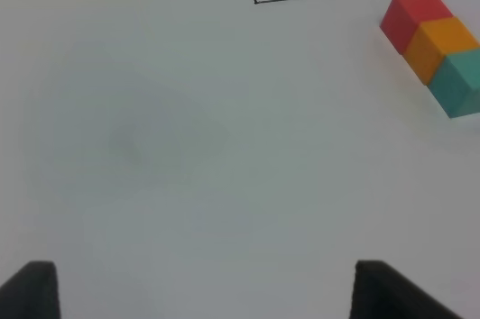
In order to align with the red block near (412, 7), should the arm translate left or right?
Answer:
right
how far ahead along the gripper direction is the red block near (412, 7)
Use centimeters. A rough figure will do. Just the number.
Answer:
38
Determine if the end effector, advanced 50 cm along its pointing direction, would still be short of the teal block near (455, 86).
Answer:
no
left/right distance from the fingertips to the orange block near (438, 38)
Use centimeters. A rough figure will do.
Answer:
20 to the right
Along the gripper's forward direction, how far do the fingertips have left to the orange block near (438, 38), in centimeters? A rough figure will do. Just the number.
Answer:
35
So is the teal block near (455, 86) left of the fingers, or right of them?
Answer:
right
